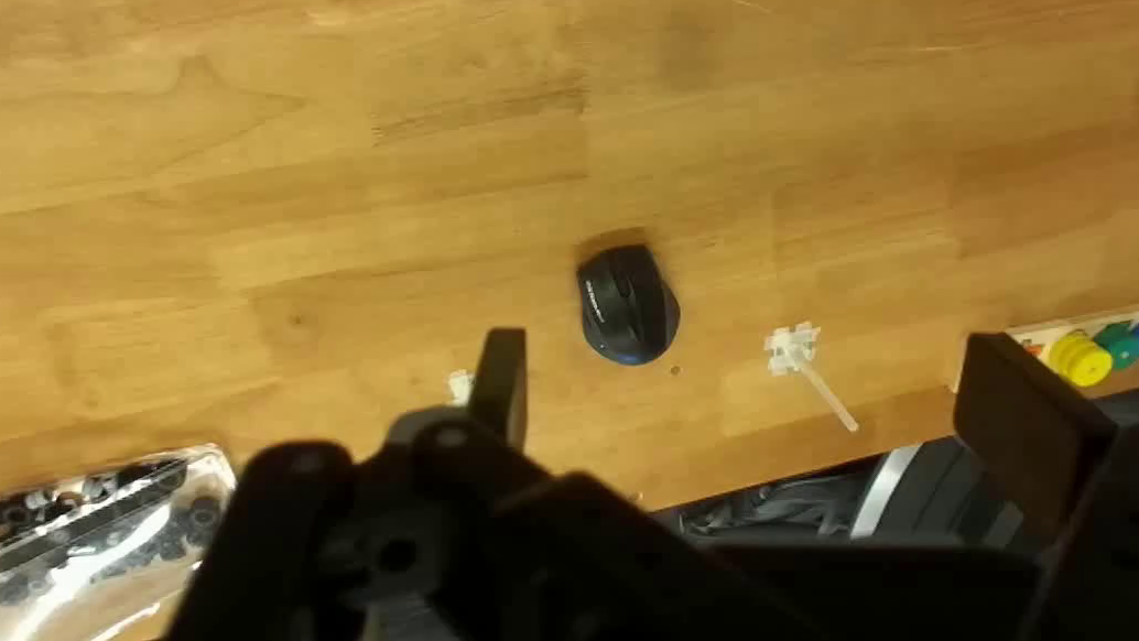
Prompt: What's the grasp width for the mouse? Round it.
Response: Edge to edge, the mouse spans 7 cm.

